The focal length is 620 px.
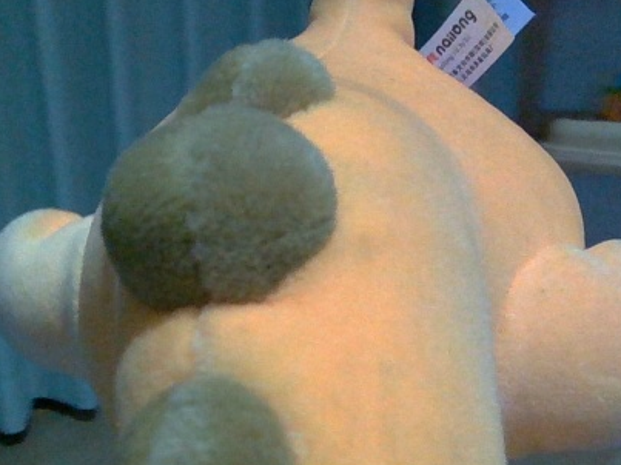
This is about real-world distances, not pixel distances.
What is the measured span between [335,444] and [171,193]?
0.03m

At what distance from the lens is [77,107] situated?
3.243 feet

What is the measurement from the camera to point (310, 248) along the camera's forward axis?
7.2 cm

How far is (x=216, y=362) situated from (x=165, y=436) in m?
0.01

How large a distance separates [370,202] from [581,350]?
0.207 ft

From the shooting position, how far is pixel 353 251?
0.08 meters

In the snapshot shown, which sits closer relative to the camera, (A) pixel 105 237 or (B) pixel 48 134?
(A) pixel 105 237

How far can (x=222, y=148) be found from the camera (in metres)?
0.07

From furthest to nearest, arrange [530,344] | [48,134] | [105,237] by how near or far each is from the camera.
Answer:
[48,134] → [530,344] → [105,237]

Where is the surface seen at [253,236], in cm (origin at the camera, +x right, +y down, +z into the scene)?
(-0.6, 0.0, 6.7)

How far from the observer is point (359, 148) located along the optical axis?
0.289ft

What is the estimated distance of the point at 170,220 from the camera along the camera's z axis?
0.213 ft

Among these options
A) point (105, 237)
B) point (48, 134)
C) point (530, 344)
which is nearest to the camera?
point (105, 237)

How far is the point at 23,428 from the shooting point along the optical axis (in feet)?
3.27

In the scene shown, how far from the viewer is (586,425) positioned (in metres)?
0.12

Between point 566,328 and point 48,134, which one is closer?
point 566,328

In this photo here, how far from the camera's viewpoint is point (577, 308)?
0.403 feet

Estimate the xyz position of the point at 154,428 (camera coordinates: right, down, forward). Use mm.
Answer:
(-16, 20, 60)

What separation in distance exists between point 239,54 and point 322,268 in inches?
1.42

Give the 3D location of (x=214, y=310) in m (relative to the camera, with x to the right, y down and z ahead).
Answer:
(-0.011, 0.009, 0.070)

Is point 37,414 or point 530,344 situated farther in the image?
point 37,414

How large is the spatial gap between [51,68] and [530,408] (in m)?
0.98

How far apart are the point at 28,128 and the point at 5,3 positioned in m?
0.18
